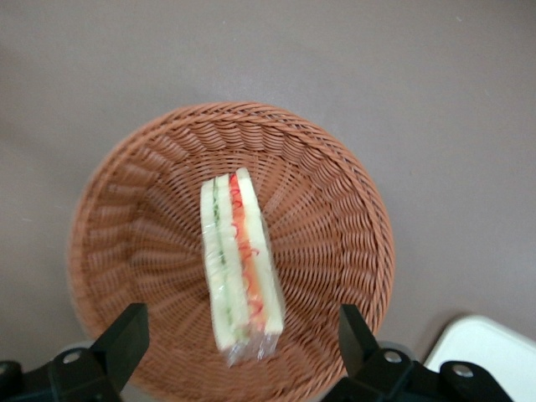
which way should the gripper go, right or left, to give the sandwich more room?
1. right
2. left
1
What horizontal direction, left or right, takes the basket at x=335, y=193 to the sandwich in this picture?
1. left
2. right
1
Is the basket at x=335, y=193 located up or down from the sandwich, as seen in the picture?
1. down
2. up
2
